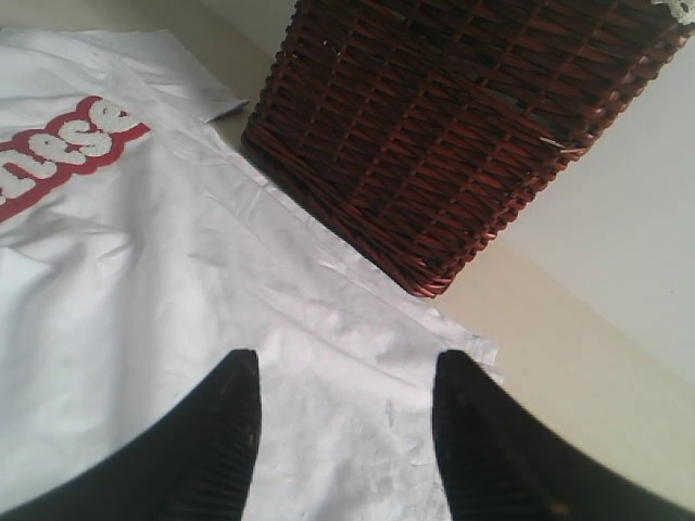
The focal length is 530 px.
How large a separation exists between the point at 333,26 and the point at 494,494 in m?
0.46

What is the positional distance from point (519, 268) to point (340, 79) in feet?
1.11

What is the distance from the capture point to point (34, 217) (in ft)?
1.26

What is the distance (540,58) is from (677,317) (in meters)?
0.41

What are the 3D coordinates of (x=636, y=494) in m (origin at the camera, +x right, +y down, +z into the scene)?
(0.036, 0.032, 0.067)

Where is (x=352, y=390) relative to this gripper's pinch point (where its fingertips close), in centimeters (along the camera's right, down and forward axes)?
(0.6, 8.4, 28.8)

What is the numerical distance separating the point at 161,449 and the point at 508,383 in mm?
469

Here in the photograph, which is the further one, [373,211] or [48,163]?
[373,211]

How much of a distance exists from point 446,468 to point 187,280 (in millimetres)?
330

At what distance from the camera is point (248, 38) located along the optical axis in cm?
80.9

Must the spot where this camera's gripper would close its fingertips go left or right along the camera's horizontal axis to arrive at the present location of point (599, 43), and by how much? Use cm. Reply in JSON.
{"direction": "right", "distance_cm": 18.0}

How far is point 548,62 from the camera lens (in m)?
0.40

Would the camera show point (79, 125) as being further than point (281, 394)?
Yes

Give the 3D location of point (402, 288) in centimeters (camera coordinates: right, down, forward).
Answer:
(5.8, 5.0, 54.0)

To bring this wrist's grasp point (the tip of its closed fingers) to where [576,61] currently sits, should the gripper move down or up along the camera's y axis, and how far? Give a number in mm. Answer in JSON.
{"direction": "up", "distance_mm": 161}

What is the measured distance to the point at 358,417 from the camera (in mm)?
393

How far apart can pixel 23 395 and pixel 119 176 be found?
0.696ft

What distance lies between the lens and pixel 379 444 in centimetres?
38.4

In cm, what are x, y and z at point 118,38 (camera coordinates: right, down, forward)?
(-26.1, -23.1, 62.3)

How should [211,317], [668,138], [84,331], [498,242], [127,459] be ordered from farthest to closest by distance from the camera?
[498,242]
[668,138]
[211,317]
[84,331]
[127,459]

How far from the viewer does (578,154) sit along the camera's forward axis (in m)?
0.43

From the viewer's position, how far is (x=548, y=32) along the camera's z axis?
0.39m

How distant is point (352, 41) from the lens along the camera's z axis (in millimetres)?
475

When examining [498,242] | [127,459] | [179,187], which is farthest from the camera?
[498,242]

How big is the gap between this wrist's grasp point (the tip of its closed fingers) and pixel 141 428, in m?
0.24

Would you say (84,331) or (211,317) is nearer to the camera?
(84,331)

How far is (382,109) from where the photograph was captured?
48.4cm
